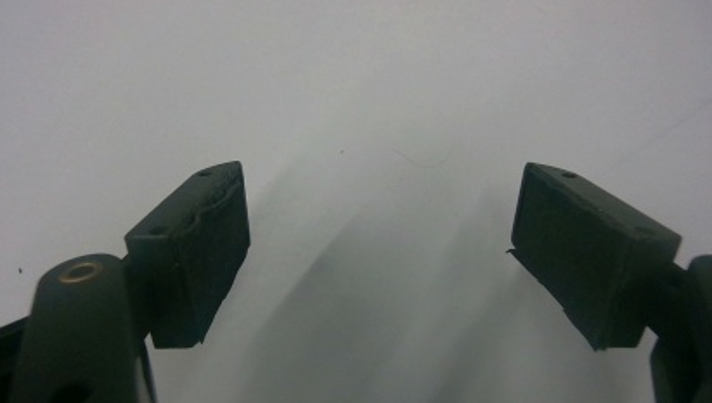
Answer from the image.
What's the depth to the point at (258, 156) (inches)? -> Estimated at 5.6 inches.
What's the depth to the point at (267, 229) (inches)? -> Estimated at 5.0 inches.
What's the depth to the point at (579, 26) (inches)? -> Estimated at 5.9 inches.
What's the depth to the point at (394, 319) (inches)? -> Estimated at 4.3 inches.
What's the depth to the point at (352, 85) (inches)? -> Estimated at 6.0 inches.
